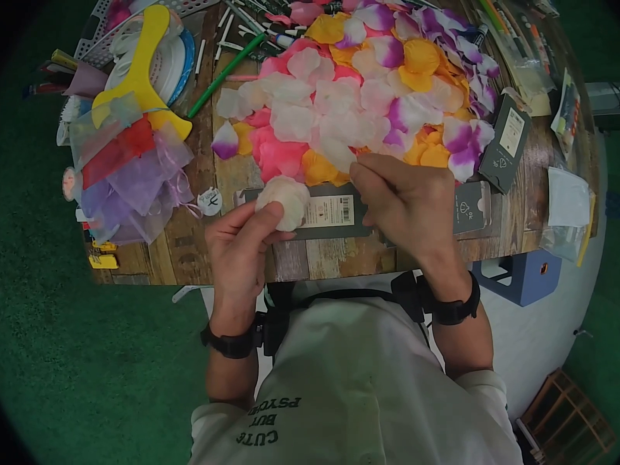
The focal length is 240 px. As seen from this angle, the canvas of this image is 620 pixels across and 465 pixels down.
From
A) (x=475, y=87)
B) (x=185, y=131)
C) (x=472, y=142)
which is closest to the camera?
(x=475, y=87)

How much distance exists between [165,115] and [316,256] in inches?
11.09

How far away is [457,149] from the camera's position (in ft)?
0.795

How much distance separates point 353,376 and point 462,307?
0.129m

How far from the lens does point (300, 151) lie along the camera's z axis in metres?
0.253

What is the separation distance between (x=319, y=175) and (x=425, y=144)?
133 mm

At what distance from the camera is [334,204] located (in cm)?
27.4

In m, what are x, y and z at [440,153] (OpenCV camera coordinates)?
(0.157, -0.098, 0.246)

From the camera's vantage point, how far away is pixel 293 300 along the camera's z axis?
16.10 inches

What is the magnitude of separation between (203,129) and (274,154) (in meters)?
0.124

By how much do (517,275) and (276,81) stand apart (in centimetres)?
93.3

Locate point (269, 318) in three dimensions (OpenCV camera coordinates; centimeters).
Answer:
(-4.7, 9.7, 25.7)

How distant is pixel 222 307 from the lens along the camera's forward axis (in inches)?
8.81

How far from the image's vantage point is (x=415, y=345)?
0.272 meters

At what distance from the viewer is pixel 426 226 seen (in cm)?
16.5

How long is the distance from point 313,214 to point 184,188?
0.177 metres

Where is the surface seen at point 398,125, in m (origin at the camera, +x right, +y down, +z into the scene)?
(0.095, -0.118, 0.230)

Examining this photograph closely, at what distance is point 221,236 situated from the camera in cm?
21.7

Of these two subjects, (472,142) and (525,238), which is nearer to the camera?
(472,142)

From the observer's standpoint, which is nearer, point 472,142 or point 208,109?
point 472,142

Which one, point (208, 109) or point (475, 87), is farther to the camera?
point (208, 109)

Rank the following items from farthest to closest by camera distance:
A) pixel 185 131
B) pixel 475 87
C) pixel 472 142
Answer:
pixel 185 131, pixel 472 142, pixel 475 87

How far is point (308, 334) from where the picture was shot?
291 mm
